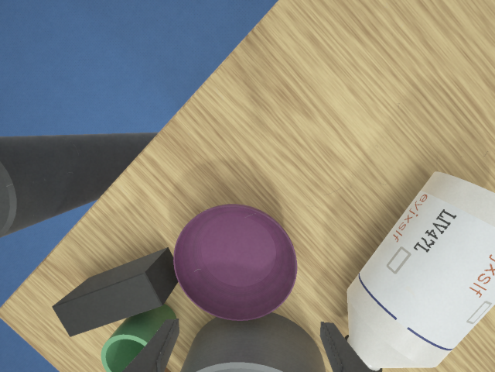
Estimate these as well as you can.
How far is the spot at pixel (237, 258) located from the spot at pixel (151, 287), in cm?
6.8 cm.
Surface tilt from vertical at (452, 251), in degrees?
55°.
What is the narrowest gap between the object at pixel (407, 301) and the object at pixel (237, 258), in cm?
3.8 cm.
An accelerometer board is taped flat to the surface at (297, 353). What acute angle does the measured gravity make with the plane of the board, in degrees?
0°.
